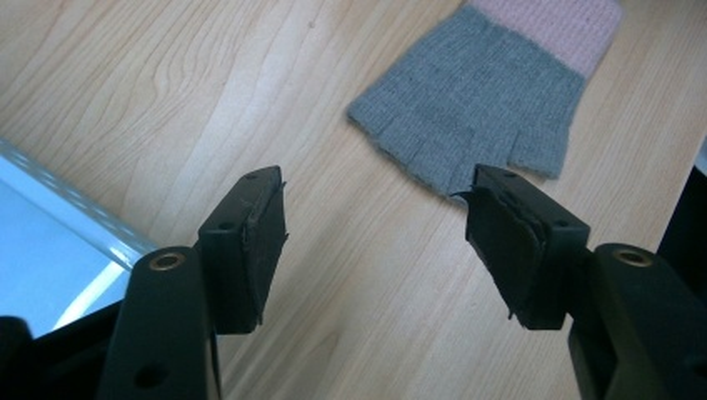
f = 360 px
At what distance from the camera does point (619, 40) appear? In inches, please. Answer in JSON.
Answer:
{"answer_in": 9.1}
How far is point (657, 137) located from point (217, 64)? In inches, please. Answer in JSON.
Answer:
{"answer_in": 10.3}
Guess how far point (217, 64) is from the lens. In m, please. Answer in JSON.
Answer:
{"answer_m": 0.202}
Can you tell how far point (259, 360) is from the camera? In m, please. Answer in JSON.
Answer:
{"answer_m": 0.169}
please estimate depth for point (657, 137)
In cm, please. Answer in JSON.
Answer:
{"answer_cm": 21.6}
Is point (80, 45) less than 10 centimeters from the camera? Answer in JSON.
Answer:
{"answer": false}
